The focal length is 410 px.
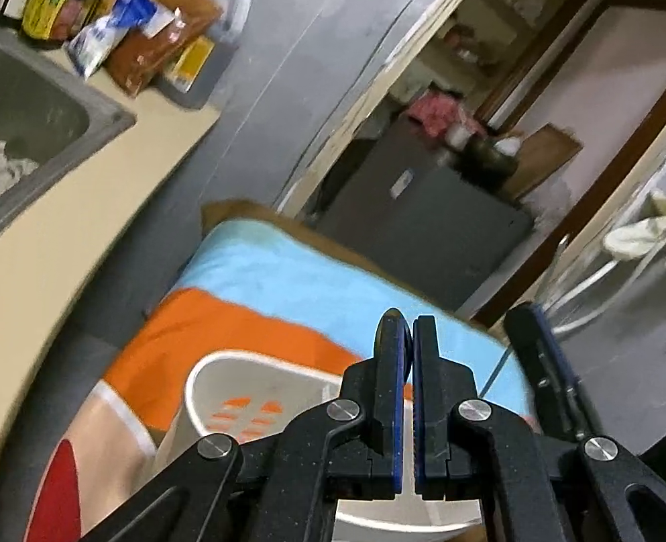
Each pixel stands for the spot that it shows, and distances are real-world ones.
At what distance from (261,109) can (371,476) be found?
0.768 m

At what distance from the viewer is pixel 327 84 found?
0.722m

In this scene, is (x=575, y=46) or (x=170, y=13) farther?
(x=575, y=46)

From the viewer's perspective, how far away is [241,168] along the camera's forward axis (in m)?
0.806

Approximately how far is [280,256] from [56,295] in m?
0.260

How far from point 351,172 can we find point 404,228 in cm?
54.5

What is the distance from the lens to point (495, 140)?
1345mm

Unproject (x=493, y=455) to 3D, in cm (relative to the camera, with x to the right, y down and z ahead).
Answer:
(2.7, 3.4, 6.4)

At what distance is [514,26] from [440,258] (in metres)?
1.427

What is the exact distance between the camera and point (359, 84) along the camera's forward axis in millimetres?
727

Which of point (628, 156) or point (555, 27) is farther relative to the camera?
point (555, 27)

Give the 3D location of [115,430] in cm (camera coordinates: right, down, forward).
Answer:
(-14.6, 10.6, 23.0)

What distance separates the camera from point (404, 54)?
2.289 ft

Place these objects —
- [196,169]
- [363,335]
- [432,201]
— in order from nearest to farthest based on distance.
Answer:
[363,335]
[196,169]
[432,201]

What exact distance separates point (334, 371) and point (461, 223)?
1055mm

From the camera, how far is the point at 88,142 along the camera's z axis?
0.406m

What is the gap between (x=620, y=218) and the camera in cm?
90.6

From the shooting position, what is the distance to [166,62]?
574 millimetres

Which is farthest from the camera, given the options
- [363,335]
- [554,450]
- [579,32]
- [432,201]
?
[579,32]

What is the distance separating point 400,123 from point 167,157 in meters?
1.226

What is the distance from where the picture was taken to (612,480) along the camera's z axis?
51 millimetres

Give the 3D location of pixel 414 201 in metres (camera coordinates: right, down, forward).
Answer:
(0.254, -0.219, 1.266)

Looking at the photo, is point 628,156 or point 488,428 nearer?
point 488,428
